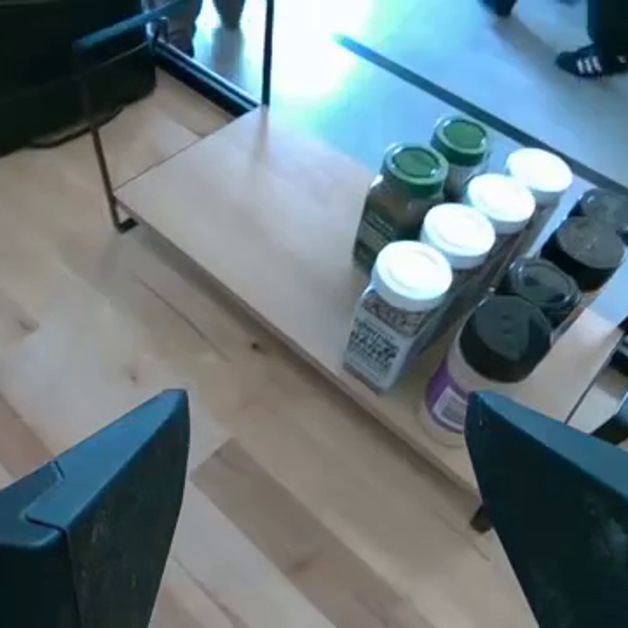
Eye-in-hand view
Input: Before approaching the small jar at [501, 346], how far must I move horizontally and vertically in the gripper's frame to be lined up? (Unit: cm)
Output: Right 10.9 centimeters, then down 6.5 centimeters
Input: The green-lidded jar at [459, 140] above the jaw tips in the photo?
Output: Yep
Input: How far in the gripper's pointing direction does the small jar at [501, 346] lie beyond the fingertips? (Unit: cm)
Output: 18.0 centimeters
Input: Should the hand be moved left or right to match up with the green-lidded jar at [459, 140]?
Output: Right
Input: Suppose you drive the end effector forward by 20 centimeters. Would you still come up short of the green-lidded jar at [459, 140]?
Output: Yep
